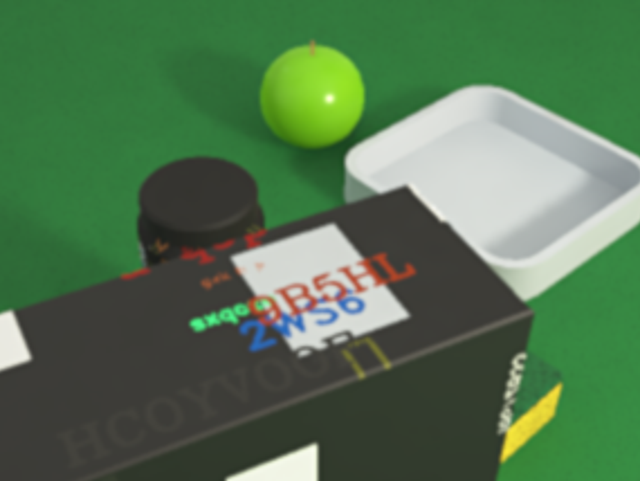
So is the tray seen at (508, 183) further from the camera than 70 in, would you say?
a: Yes
b: No

b

If I'm looking through this camera, how far away is point (234, 473)?
a: 19.6 in
b: 4.3 in
c: 9.2 in
d: 2.0 in

c

How far are point (400, 138) and point (432, 174) from each other?
a: 1.4 in
b: 1.0 in

a

